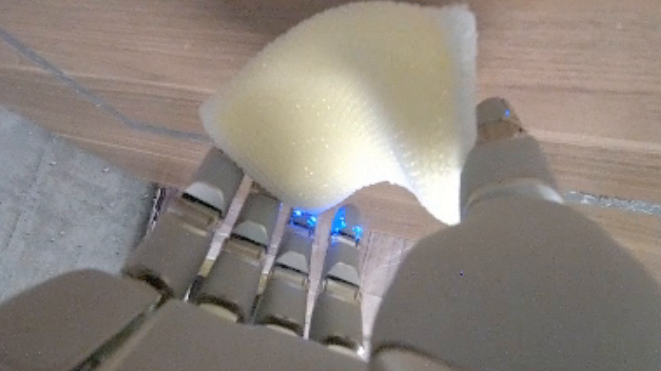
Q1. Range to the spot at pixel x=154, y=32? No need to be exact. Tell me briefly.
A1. Approximately 229 mm.

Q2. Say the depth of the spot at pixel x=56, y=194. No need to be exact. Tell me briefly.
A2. Around 565 mm.

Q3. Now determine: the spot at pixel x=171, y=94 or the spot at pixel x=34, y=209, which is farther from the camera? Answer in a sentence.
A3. The spot at pixel x=34, y=209 is deeper.

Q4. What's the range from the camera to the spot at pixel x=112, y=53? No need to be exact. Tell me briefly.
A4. Roughly 267 mm.

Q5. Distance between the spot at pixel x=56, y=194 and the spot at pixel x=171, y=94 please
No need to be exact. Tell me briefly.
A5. Roughly 394 mm.

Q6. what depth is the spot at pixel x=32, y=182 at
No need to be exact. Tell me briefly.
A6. Roughly 531 mm.

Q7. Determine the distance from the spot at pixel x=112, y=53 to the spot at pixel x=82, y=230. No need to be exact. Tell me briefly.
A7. approx 451 mm

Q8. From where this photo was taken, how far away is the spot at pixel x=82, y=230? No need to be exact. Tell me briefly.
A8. Approximately 610 mm.

